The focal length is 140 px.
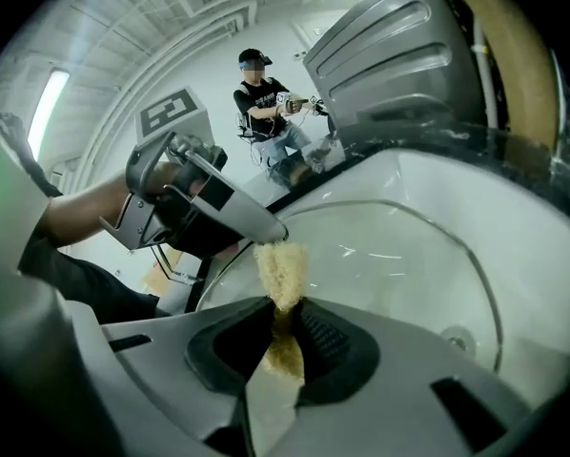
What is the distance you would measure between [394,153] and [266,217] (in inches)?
8.08

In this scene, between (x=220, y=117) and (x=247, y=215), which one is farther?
(x=220, y=117)

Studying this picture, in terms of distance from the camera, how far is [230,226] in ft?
0.34

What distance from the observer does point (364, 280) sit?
166 mm

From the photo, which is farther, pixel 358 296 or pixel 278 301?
pixel 358 296

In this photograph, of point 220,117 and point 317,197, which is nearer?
point 317,197

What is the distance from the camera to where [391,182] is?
0.18 metres

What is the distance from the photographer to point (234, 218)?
103mm

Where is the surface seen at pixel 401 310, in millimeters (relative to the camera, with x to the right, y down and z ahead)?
(139, 98, 131)

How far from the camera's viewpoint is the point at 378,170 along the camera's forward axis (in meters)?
0.18

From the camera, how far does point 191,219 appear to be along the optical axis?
0.13 m

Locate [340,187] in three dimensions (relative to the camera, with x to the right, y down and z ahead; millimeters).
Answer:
(77, -57, 188)

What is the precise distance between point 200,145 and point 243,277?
16.5cm

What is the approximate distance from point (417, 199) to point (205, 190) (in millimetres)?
260

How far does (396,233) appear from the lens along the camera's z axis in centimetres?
17.5

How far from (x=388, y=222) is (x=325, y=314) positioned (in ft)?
0.57

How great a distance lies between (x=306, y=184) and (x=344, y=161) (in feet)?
0.20

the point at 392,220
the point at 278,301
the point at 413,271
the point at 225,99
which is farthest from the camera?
the point at 225,99

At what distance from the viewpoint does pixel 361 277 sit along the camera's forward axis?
0.17m

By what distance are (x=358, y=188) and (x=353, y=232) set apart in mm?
63

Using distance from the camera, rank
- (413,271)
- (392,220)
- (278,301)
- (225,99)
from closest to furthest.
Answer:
(278,301) < (413,271) < (392,220) < (225,99)

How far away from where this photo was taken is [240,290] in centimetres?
17.8

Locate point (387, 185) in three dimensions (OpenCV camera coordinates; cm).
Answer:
(15.0, -6.3, 18.2)
